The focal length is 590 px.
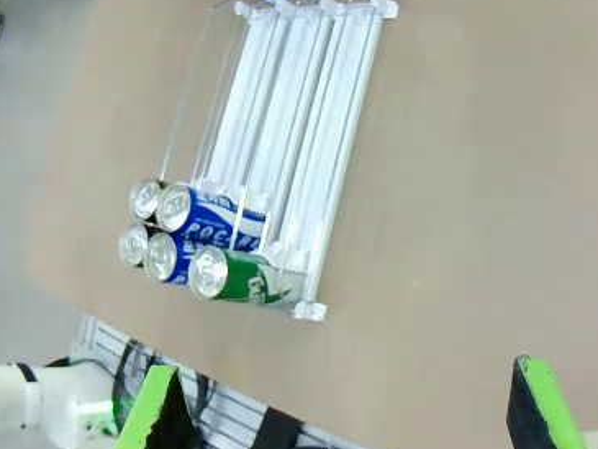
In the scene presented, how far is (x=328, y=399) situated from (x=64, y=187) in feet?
2.167

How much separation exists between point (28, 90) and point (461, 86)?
3.020m

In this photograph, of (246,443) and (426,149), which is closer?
(426,149)

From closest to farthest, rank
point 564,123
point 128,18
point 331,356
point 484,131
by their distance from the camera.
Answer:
point 564,123 → point 484,131 → point 331,356 → point 128,18

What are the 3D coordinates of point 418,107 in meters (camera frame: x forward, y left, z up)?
(0.626, -0.128, 0.126)

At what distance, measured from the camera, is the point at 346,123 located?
674mm

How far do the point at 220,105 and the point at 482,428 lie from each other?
1.773 feet

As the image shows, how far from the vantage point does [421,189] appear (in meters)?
0.609

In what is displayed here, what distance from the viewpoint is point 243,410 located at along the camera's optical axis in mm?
885

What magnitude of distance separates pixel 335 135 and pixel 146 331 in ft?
1.298

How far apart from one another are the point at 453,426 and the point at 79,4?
3.021 meters

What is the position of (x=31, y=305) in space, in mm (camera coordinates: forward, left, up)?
(2629, 1270, -392)

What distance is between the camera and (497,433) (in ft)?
1.699

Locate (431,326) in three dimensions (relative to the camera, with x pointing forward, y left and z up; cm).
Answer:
(57.7, -13.0, -10.3)

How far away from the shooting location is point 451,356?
22.02 inches

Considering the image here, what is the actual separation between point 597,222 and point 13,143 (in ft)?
10.389

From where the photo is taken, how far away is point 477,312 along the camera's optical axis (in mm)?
551

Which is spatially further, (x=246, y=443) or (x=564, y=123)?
(x=246, y=443)

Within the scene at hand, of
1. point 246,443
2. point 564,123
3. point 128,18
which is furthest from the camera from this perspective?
point 128,18

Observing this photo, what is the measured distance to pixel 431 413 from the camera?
56.2cm

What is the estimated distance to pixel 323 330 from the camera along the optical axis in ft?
2.143

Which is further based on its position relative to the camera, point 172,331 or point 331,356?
point 172,331

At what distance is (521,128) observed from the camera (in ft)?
1.811
